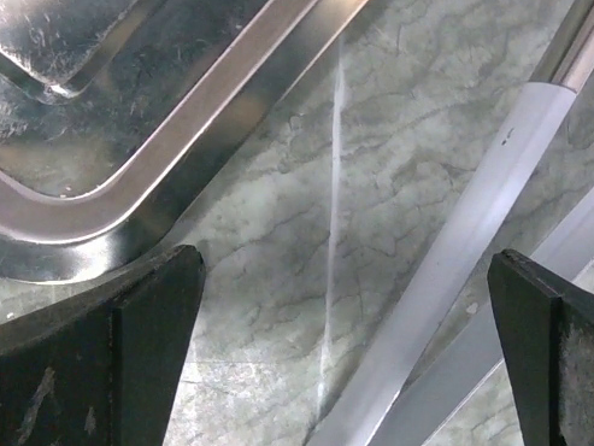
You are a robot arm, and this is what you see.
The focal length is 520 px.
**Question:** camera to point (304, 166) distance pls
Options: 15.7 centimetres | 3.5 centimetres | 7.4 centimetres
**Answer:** 15.7 centimetres

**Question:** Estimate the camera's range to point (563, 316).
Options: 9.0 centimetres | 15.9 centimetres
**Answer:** 9.0 centimetres

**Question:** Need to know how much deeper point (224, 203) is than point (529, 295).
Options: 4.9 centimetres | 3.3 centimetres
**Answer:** 4.9 centimetres

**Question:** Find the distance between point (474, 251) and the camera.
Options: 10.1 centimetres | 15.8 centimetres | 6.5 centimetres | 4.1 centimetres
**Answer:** 15.8 centimetres

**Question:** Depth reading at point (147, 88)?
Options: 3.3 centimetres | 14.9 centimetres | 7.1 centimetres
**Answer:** 14.9 centimetres

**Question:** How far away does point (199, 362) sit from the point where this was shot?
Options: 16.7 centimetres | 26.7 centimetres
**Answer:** 16.7 centimetres

